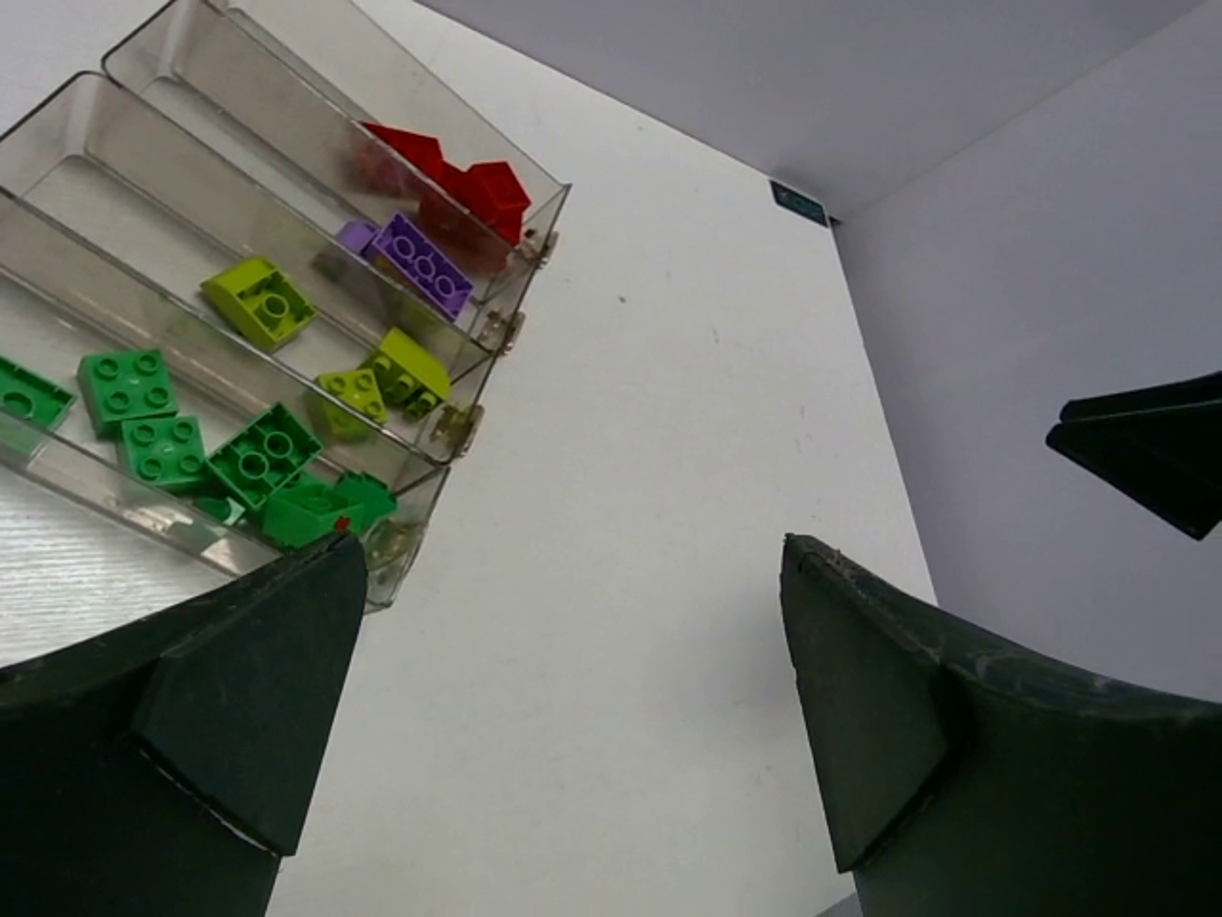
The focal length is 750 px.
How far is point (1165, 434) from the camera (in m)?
0.35
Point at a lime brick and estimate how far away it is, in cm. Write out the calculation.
Position in the image: (252, 295)
Edges: (229, 269), (293, 338)
Span in the image = sqrt((293 - 229)**2 + (338 - 269)**2) = 94 px
True span ~ 4.6 cm
Depth = focal length * true span / span in the image = 750 * 4.6 / 94 = 36.7 cm
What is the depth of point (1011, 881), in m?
0.07
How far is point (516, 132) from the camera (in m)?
0.59
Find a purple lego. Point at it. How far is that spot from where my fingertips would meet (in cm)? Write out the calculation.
Where the fingertips would meet: at (569, 549), depth ~ 14.9 cm
Purple lego: at (401, 249), depth ~ 43.6 cm
Ahead = object depth - fingertip depth = 43.6 - 14.9 = 28.7 cm
Right of the fingertips ~ -10.8 cm
Down from the fingertips ~ -14.3 cm
Straight-line distance = sqrt(ahead**2 + right**2 + down**2) = sqrt(28.7**2 + (-10.8)**2 + (-14.3)**2) = 33.8 cm
